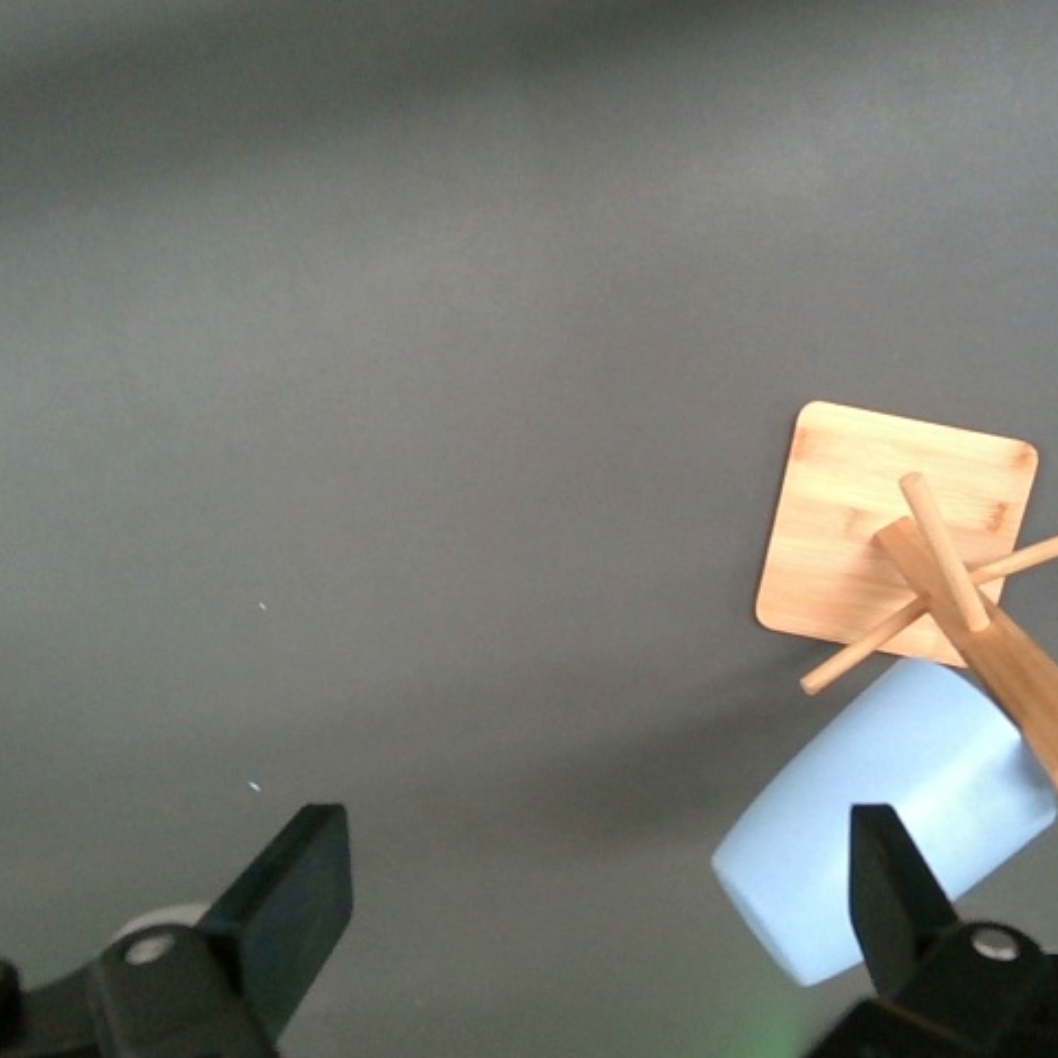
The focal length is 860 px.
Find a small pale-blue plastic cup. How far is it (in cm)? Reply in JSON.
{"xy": [924, 748], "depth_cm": 29.1}
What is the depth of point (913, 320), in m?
0.558
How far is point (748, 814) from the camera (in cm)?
30.7
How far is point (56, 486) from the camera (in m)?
0.639
